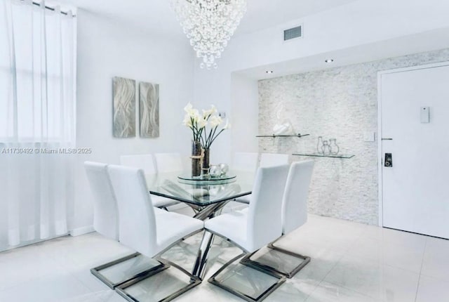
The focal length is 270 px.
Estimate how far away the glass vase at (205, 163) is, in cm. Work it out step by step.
Edge pixels: (205, 148), (205, 174)
Physical span ≈ 28.4 cm
Span in the image = 174 − 148 = 26 px
Depth = focal length × physical span / span in the image = 270 × 28.4 / 26 = 294.9 cm
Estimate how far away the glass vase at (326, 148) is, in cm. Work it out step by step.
Edge pixels: (326, 140), (326, 154)
Physical span ≈ 21.7 cm
Span in the image = 154 − 140 = 14 px
Depth = focal length × physical span / span in the image = 270 × 21.7 / 14 = 418.5 cm
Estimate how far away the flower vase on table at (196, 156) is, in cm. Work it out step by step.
Edge pixels: (196, 141), (196, 176)
Physical span ≈ 37.8 cm
Span in the image = 176 − 141 = 35 px
Depth = focal length × physical span / span in the image = 270 × 37.8 / 35 = 291.6 cm
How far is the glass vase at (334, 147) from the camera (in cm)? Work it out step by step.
Edge pixels: (333, 138), (335, 154)
Physical span ≈ 24.3 cm
Span in the image = √((335 − 333)² + (154 − 138)²) = 16 px
Depth = focal length × physical span / span in the image = 270 × 24.3 / 16 = 410.1 cm
